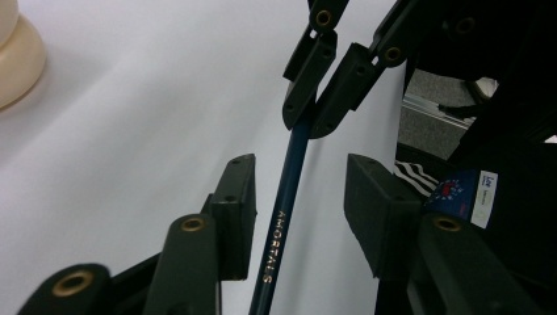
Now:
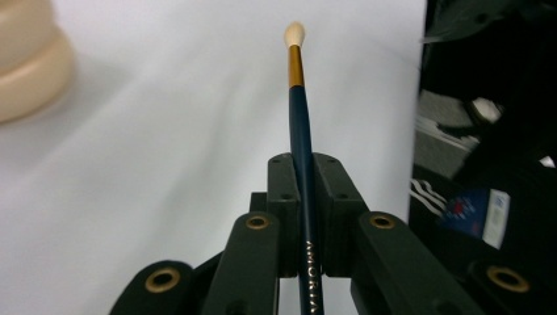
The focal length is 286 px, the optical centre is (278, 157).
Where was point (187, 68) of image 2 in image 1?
[164, 57]
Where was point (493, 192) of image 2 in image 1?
[482, 172]
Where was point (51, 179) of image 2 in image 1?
[22, 176]
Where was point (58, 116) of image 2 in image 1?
[29, 111]
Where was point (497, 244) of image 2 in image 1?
[484, 225]
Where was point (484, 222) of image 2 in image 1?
[473, 203]
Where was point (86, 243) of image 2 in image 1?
[59, 239]
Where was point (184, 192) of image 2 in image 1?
[161, 184]
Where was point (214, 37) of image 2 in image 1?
[192, 23]
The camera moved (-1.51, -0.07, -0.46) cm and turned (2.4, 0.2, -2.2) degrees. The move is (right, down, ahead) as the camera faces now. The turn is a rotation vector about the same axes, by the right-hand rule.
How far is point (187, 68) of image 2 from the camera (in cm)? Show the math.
Same point in image 1: (164, 57)
Lens distortion: small
With the camera's turn undone = (164, 57) rotated by (-2.4, -0.2, 2.2) degrees = (168, 66)
Parallax in x = 168 − 187 = -19 px
Pixels from centre = 168 − 278 = -110 px
Depth = (focal length × move right − pixels from centre × move ahead) ÷ parallax = (286 × (-1.51) − (-110) × (-0.46)) ÷ (-19) = (-431.86 − 50.6) ÷ (-19) = -482.46 ÷ (-19) = 25.4 cm
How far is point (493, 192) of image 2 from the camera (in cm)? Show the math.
Same point in image 1: (482, 172)
Lens distortion: small
With the camera's turn undone = (482, 172) rotated by (-2.4, -0.2, 2.2) degrees = (480, 192)
Parallax in x = 480 − 493 = -13 px
Pixels from centre = 480 − 278 = 202 px
Depth = (focal length × move right − pixels from centre × move ahead) ÷ parallax = (286 × (-1.51) − 202 × (-0.46)) ÷ (-13) = (-431.86 − (-92.92)) ÷ (-13) = -338.94 ÷ (-13) = 26.1 cm
